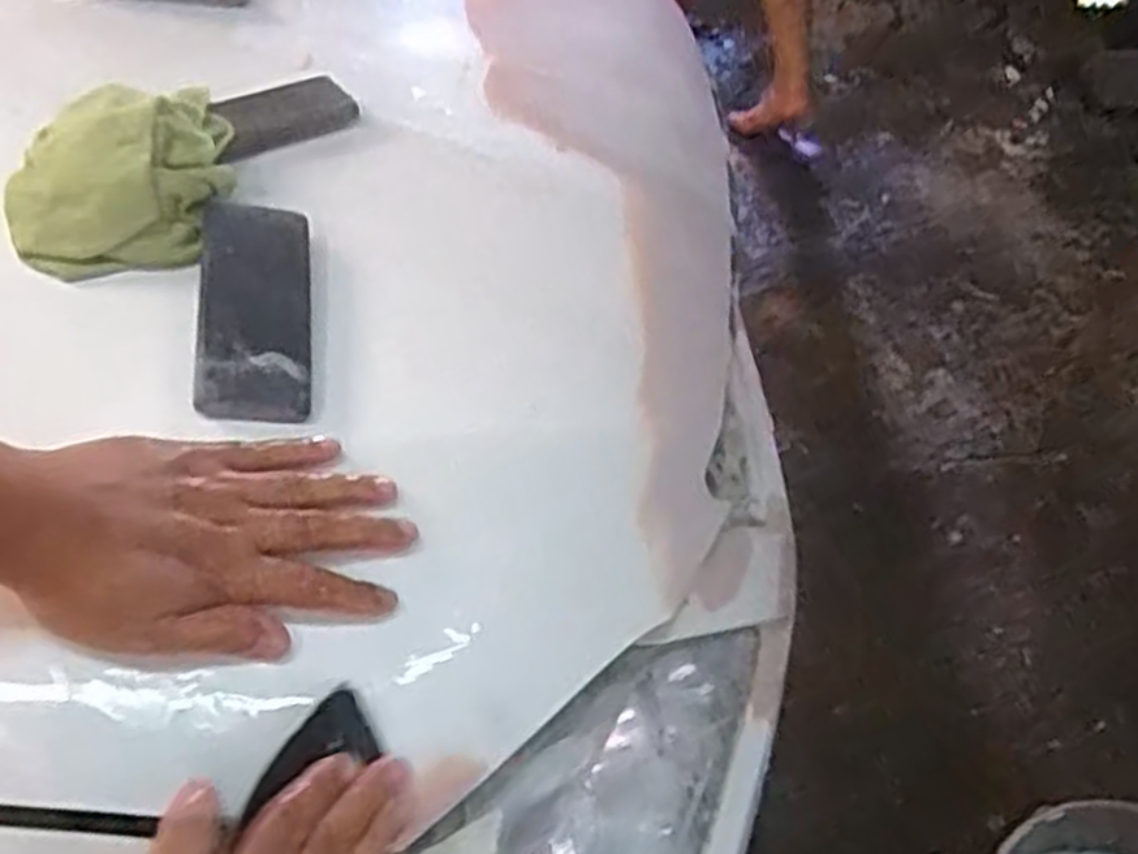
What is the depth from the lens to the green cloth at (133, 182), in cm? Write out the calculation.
Edge pixels: (5, 182), (235, 182)
Actual size across the line of sight ≈ 13.0 cm
Size in the image = 235 - 5 = 230 px
Focal length ≈ 1030 px
Depth = focal length × actual size / size in the image = 1030 × 13.0 / 230 = 58.2 cm
